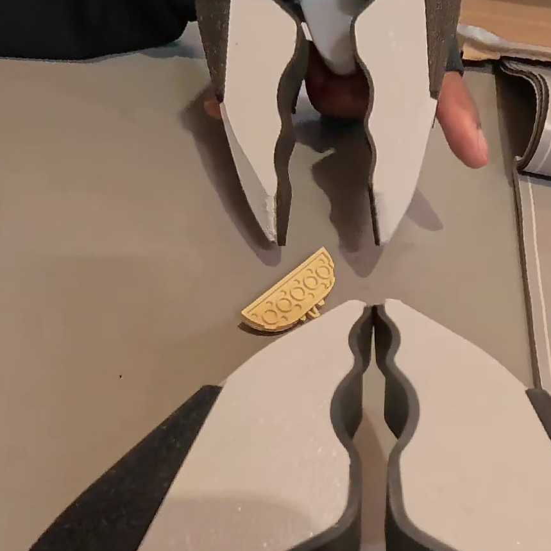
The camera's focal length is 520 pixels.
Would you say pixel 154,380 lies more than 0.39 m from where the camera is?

no

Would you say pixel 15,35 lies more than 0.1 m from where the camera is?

yes

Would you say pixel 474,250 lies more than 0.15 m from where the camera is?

yes

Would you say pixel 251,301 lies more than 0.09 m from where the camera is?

yes

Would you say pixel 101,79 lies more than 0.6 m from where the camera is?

no

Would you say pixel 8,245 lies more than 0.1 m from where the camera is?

yes

